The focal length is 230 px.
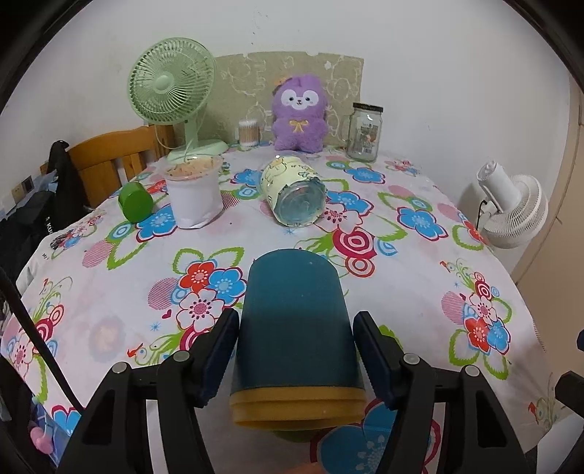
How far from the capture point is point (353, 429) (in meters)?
0.102

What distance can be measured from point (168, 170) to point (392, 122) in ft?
1.976

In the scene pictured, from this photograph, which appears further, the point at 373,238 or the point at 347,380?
the point at 373,238

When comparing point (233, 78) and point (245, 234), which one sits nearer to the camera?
point (245, 234)

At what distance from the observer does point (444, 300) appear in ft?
0.584

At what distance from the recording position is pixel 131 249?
8.78 inches

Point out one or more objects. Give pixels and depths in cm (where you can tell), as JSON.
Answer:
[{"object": "purple plush", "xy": [299, 113], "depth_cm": 45.7}, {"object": "clear jar", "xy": [294, 193]}, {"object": "green lid", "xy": [135, 201], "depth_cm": 25.1}, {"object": "flowered tablecloth", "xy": [420, 277], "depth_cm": 20.1}, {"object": "green desk fan", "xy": [172, 84], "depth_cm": 30.9}, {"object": "dark teal cup", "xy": [298, 328], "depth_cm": 10.0}]

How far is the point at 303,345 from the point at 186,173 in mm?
265

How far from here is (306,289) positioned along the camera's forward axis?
0.393ft

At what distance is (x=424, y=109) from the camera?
48.3 centimetres

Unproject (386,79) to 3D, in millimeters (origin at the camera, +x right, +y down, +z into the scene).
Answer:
(257, -489, 445)

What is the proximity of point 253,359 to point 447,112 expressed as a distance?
792mm

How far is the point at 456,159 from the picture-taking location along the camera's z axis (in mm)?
562

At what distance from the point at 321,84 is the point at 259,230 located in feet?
1.648

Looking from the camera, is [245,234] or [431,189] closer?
[245,234]

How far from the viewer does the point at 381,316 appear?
0.168m

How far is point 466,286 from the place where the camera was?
191 millimetres

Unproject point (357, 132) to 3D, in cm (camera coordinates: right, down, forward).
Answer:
(14.5, -27.8, 44.1)
